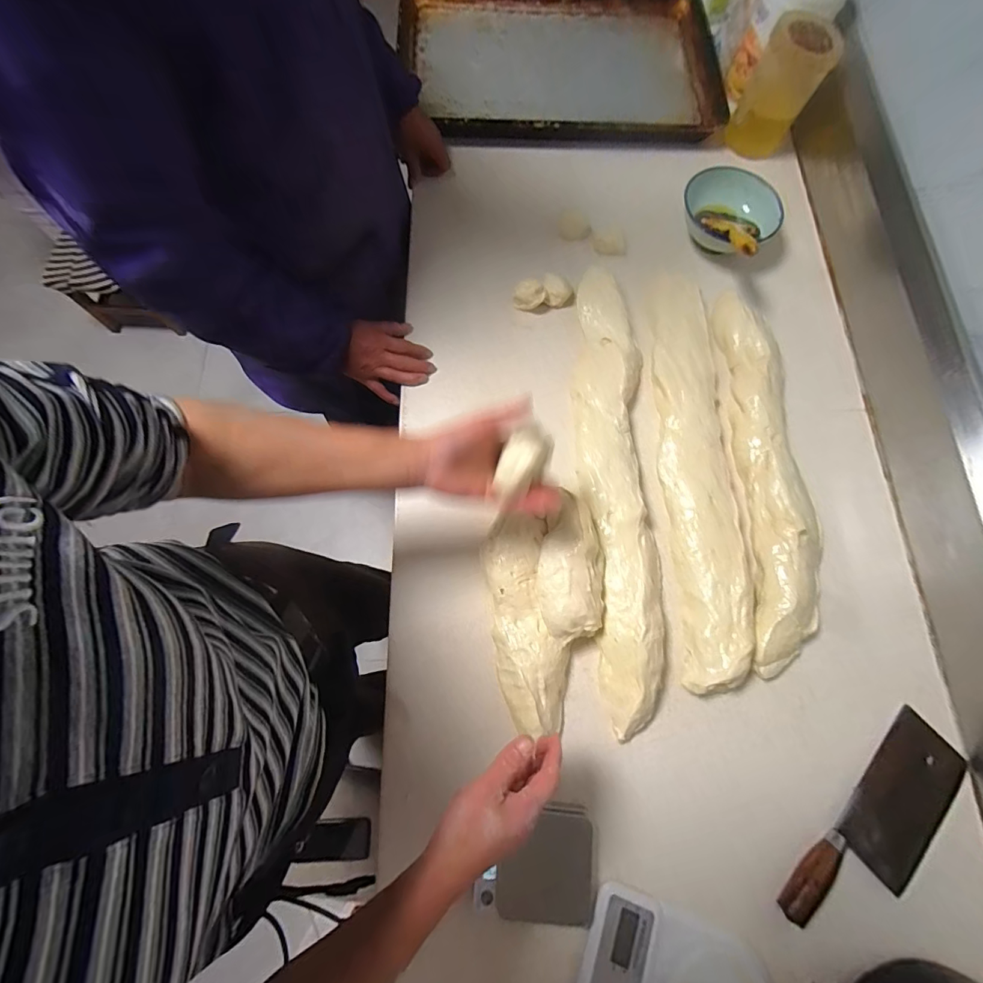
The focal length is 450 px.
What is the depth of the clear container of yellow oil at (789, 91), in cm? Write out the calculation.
Edges: (821, 16), (746, 158)
Real size ≈ 27.9 cm
Size in pixels = √((821 - 746)² + (158 - 16)²) = 161 px
Distance from the camera = focal length × real size / size in pixels = 450 × 27.9 / 161 = 78.0 cm
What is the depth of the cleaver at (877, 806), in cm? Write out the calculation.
Edges: (933, 727), (799, 927)
Real size ≈ 28.5 cm
Size in pixels = √((933 - 799)² + (927 - 727)²) = 241 px
Distance from the camera = focal length × real size / size in pixels = 450 × 28.5 / 241 = 53.2 cm
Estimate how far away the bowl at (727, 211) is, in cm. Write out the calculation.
Edges: (684, 209), (783, 209)
Real size ≈ 17.0 cm
Size in pixels = 783 - 684 = 99 px
Distance from the camera = focal length × real size / size in pixels = 450 × 17.0 / 99 = 77.3 cm
